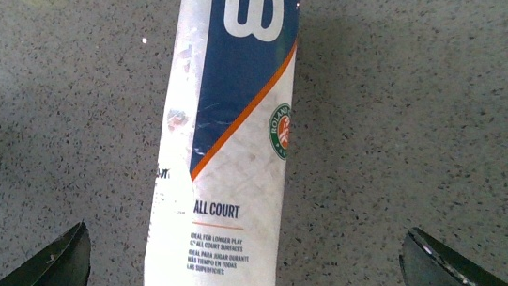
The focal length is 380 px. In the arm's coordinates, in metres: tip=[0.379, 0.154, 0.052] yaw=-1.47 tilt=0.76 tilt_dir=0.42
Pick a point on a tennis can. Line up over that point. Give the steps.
Tennis can: pixel (226, 137)
Spot straight below the gripper: (275, 229)
Offset right in the image ≈ -0.022 m
Offset up in the image ≈ 0.044 m
Image right, in the arm's axes = (cos(yaw), sin(yaw)) = (cos(-1.47), sin(-1.47)) = (0.101, -0.995)
Image up, in the arm's axes = (-sin(yaw), cos(yaw)) = (0.995, 0.101)
Move = offset right × image right + offset up × image up = -0.022 × (0.101, -0.995) + 0.044 × (0.995, 0.101) = (0.042, 0.026) m
New position = tip + move = (0.379, 0.154) + (0.042, 0.026) = (0.421, 0.180) m
Length of the move = √(0.042² + 0.026²) = 0.049 m
Lined up to begin with (within 0.02 m)? 0.049 ≥ 0.02, so no
